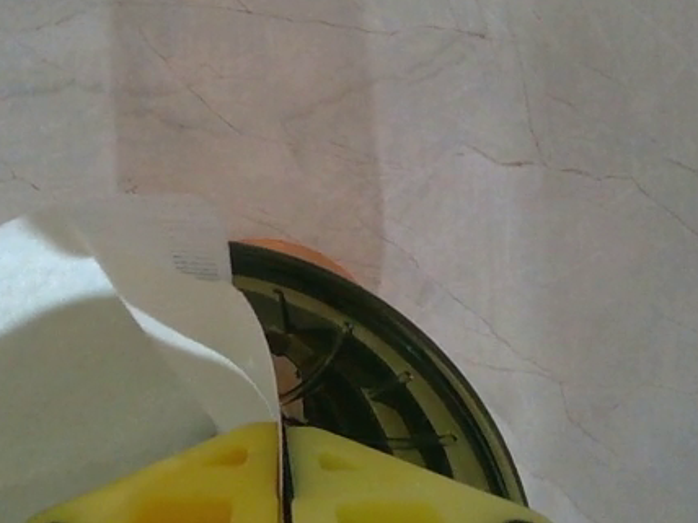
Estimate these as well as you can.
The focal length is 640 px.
Is the point at column 287, row 31 nearer the camera than the coffee filter @ column 5, row 344, or is it the reverse? Reply in plain English. The coffee filter @ column 5, row 344 sits closer.
Next: depth of the point at column 561, row 305 minus depth of the point at column 116, row 489. Roughly is fine. Reply in plain English. The point at column 561, row 305 is farther by 200 millimeters.
If you measured straight from the point at column 682, row 206 to the coffee filter @ column 5, row 344 with a ruler, what would you get? Roughly is fine. Reply in plain English. Straight line: 262 millimeters.
What distance separates the point at column 682, row 206 from the camera? Roughly is fine. Reply in plain English. 271 millimeters or so.
Work out how far the point at column 261, row 238 is from the point at column 509, row 15. Roughly is fine. Reply in plain English. It's about 136 millimeters.
